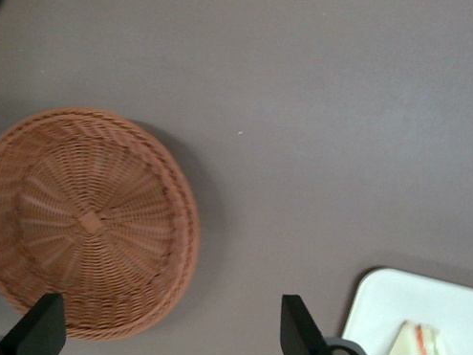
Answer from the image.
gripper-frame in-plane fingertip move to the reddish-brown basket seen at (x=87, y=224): Left 13.9 centimeters, down 5.8 centimeters.
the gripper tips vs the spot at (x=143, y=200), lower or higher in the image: Lower.
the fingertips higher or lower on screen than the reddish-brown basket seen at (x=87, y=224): Lower.
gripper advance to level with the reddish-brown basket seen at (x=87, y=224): 32.0 centimeters.
